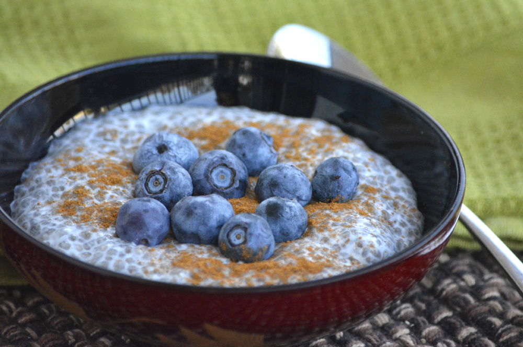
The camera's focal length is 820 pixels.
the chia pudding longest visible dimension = 0.10 metres
